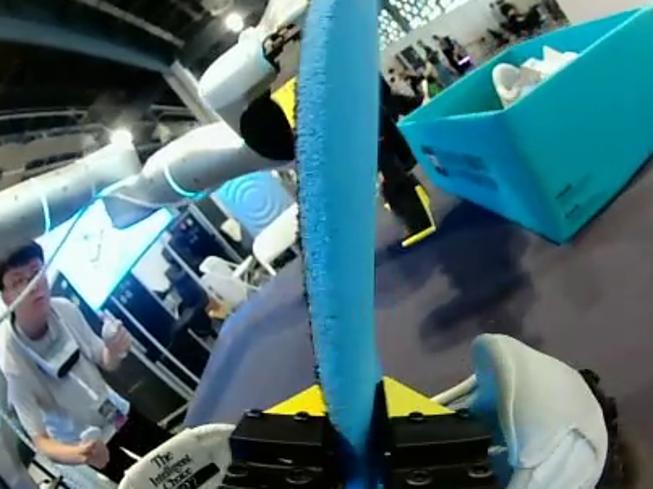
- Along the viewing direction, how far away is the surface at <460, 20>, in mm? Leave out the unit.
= 5558
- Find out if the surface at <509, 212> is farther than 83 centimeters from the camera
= no
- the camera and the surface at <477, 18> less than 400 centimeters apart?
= no
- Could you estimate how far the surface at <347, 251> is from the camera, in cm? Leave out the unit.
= 7.0
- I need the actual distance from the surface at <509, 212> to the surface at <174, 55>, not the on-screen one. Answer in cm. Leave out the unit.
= 735.3
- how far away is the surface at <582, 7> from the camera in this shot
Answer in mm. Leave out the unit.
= 3297
